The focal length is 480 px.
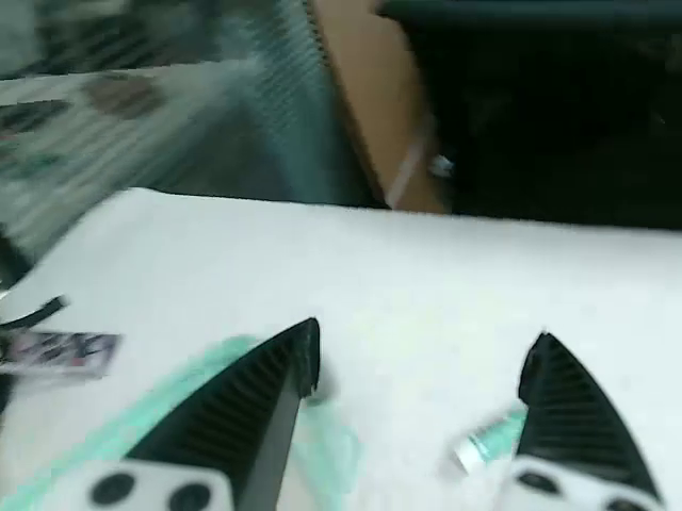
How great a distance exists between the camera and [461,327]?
427 mm

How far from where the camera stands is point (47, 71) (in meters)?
0.652

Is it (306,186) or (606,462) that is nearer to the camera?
(606,462)

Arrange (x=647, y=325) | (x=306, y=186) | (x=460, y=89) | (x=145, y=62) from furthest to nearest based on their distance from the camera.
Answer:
1. (x=306, y=186)
2. (x=145, y=62)
3. (x=460, y=89)
4. (x=647, y=325)

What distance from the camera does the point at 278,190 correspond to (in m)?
1.075

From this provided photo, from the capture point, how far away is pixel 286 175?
1.089 metres

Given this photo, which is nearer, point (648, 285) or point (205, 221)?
point (648, 285)

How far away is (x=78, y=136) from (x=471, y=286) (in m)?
0.601

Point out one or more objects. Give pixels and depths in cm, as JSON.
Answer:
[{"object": "teal-and-white pen", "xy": [489, 439], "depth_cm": 33.4}]

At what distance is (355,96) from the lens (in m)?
1.113

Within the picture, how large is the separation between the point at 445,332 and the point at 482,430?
0.322ft

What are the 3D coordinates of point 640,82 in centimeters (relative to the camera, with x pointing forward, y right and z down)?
(43.3, 26.1, -15.6)

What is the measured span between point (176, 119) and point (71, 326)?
1.388ft

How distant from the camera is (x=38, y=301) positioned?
0.606 metres

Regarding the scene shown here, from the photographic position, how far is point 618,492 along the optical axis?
75 mm

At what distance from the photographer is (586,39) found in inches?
16.26

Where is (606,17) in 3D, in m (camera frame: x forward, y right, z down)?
(0.395, 0.211, -0.196)

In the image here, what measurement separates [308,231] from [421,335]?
21.6 cm
